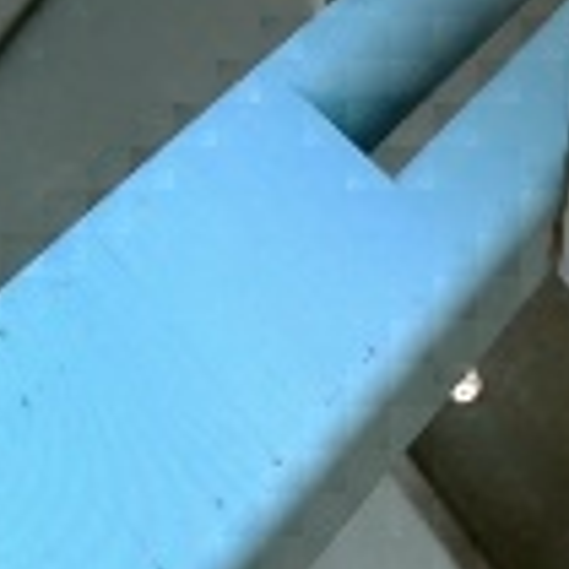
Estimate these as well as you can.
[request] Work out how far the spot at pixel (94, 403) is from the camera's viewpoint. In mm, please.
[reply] 116 millimetres
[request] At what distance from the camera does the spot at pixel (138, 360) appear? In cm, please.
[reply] 11.9 centimetres
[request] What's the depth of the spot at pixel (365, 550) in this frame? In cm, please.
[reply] 31.5 centimetres
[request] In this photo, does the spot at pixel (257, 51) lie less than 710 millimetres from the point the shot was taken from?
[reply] Yes
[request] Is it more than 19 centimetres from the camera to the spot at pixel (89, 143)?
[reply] Yes
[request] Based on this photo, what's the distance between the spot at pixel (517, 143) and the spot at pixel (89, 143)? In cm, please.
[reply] 31.3 centimetres
